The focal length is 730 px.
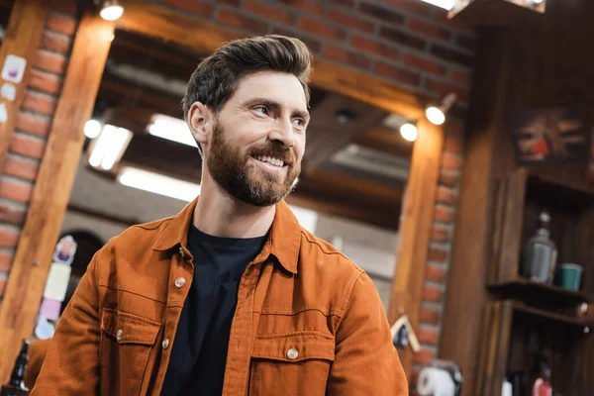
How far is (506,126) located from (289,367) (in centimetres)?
228

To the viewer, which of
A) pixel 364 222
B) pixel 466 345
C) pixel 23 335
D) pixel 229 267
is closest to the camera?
pixel 229 267

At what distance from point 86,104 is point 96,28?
1.06 feet

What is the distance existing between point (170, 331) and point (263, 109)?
19.2 inches

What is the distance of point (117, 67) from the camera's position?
4.70m

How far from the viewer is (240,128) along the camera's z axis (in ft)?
4.91

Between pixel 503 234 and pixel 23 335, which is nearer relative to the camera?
pixel 23 335

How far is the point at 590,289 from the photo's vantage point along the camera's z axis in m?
3.24

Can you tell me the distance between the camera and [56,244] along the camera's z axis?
2.73 metres

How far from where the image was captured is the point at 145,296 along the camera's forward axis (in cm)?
146

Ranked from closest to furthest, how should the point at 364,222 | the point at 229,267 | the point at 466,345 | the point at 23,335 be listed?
the point at 229,267 → the point at 23,335 → the point at 466,345 → the point at 364,222

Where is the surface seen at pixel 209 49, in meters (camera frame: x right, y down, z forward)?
(-0.38, -0.63, 3.12)

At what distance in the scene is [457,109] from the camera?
3.49 metres

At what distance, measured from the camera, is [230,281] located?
1468 millimetres

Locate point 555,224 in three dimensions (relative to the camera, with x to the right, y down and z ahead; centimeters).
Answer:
(120, 12, 338)

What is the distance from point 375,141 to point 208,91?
3572 millimetres

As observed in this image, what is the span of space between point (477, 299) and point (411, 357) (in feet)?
1.24

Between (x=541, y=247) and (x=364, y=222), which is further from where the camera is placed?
(x=364, y=222)

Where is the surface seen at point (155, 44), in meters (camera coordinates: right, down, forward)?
(-0.80, -0.87, 4.14)

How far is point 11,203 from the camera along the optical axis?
8.70ft

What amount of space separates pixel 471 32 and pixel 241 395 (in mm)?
2728

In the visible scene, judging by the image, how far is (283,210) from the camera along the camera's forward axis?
1586 mm

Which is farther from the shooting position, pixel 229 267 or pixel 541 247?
pixel 541 247
